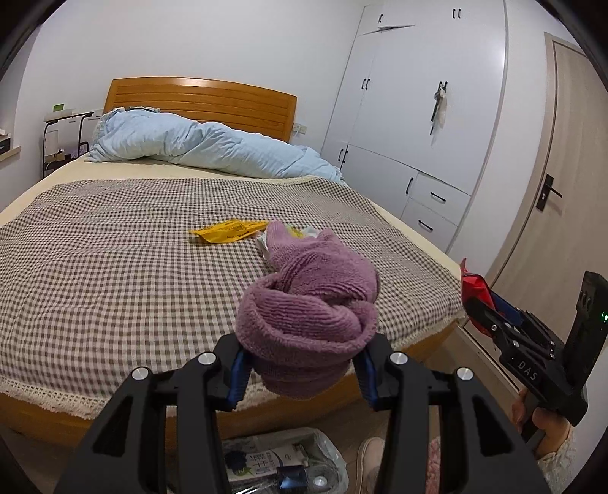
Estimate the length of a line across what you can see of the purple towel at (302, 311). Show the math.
Real span ~ 5.2 cm
Edge pixels: (245, 291), (372, 336)
Span in the image = sqrt((372 - 245)**2 + (336 - 291)**2) = 135 px
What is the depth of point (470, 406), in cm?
4.7
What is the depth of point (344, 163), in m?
2.063
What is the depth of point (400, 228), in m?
0.919
